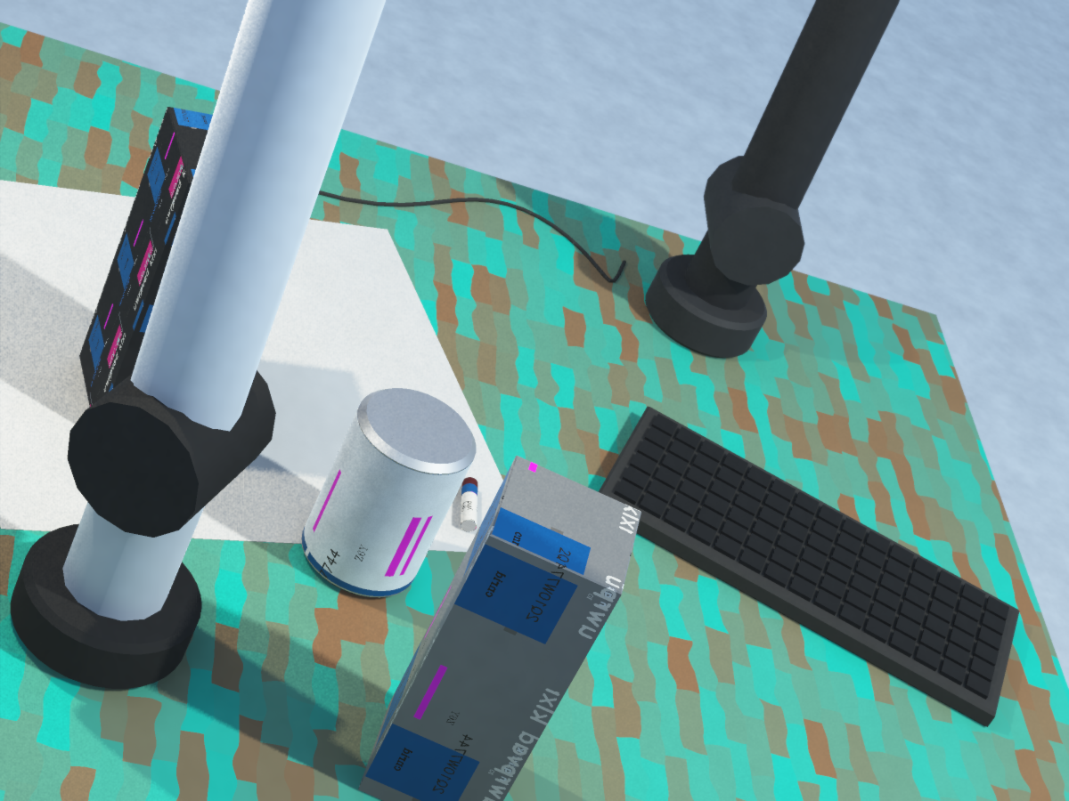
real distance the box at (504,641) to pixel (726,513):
42 cm
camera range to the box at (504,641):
115 cm
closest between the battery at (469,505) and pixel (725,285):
the battery at (469,505)
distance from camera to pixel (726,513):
154 cm
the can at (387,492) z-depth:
130 cm
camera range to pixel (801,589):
150 cm
